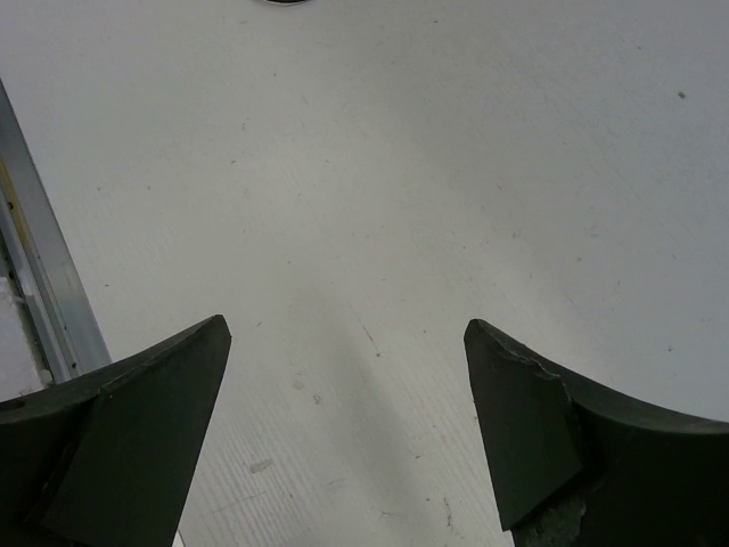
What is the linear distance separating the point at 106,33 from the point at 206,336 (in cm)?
39.1

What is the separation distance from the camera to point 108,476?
8.1cm

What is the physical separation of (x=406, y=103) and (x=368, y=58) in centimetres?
5.6

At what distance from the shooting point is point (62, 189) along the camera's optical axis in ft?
1.10

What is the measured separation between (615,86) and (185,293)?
1.241ft

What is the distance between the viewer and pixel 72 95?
1.200ft

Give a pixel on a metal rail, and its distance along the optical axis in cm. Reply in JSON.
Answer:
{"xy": [40, 285], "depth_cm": 31.3}

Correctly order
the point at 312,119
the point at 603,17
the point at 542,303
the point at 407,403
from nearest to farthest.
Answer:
the point at 407,403 < the point at 542,303 < the point at 312,119 < the point at 603,17

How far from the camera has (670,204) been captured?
1.083 ft

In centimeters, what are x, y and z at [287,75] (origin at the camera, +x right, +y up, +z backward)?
(-6.5, 17.1, -37.1)

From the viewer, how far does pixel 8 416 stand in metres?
0.07

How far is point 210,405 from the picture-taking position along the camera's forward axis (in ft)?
0.45

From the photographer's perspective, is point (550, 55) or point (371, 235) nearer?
point (371, 235)

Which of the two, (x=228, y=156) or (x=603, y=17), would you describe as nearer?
(x=228, y=156)

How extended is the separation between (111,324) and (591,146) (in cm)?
37.8

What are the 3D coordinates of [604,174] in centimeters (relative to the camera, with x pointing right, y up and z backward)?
(18.3, 8.1, -33.8)

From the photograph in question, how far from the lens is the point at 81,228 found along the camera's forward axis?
0.33 meters

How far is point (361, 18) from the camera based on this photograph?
392 mm
